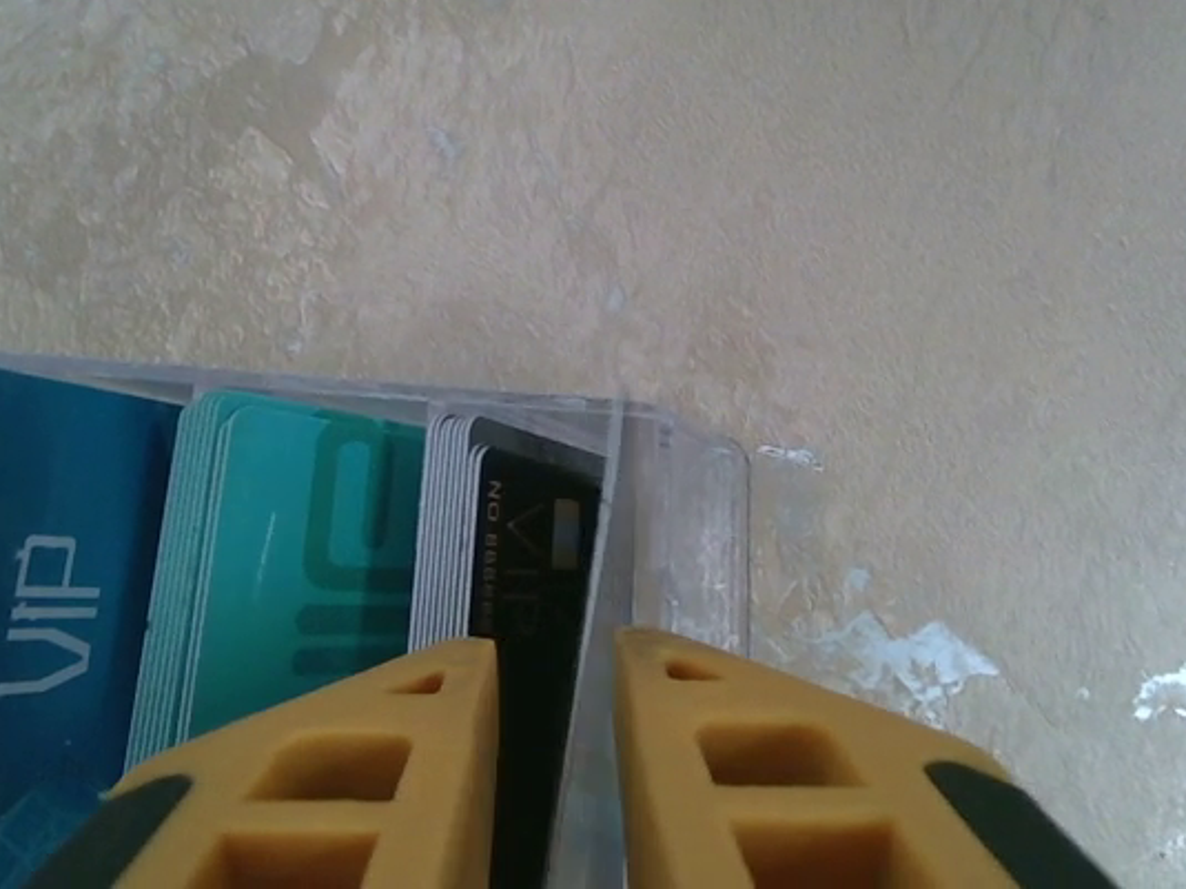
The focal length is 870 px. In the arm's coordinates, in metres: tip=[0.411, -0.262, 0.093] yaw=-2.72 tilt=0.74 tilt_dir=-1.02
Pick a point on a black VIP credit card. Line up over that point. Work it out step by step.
Black VIP credit card: pixel (537, 511)
Going straight down, the gripper lands at: (575, 648)
Error right in the picture ≈ -0.005 m
Error up in the picture ≈ 0.020 m
Picture right, in the arm's axes = (cos(yaw), sin(yaw)) = (cos(-2.72), sin(-2.72)) = (-0.912, -0.409)
Picture up, in the arm's axes = (-sin(yaw), cos(yaw)) = (0.409, -0.912)
Move = error right × picture right + error up × picture up = -0.005 × (-0.912, -0.409) + 0.020 × (0.409, -0.912) = (0.013, -0.016) m
Target = tip + move = (0.411, -0.262) + (0.013, -0.016) = (0.424, -0.278) m
Distance to move = √(0.013² + (-0.016)²) = 0.021 m
Lined up already (within 0.02 m)? 0.021 ≥ 0.02, so no
